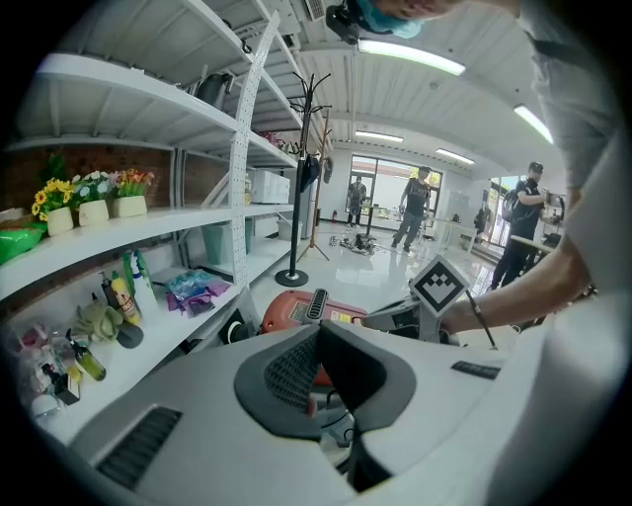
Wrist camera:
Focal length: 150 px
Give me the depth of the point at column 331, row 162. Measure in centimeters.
I'd say 144.6 cm.
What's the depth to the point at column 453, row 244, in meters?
Approximately 4.415 m.
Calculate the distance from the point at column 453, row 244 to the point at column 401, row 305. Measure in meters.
About 6.466 m apart.
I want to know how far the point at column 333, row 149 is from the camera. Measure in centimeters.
Close to 439.7 cm.
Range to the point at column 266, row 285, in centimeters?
Around 114.8 cm.
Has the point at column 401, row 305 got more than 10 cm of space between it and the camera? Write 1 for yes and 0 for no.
1
